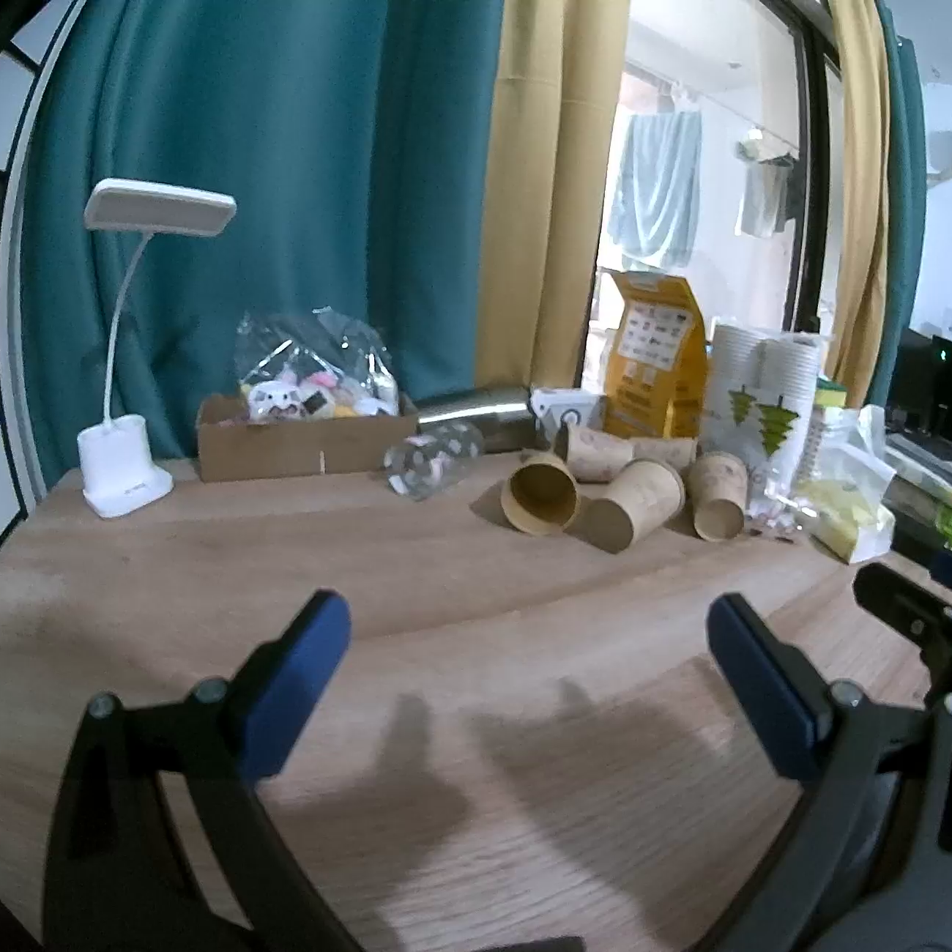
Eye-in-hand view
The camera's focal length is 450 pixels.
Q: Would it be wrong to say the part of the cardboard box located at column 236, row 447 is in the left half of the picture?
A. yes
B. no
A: B
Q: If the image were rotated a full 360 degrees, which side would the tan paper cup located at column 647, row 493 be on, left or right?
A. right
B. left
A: A
